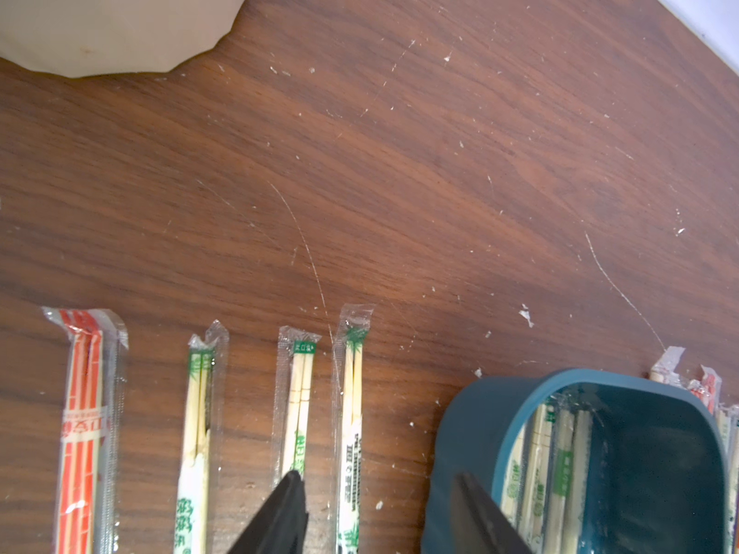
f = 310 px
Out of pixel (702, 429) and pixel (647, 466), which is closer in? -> pixel (702, 429)
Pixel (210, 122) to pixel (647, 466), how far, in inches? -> 12.9
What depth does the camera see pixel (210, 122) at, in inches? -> 6.3
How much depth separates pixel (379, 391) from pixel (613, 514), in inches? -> 1.3
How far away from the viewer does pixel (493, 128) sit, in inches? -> 8.8
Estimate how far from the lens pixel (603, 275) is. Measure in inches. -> 9.6
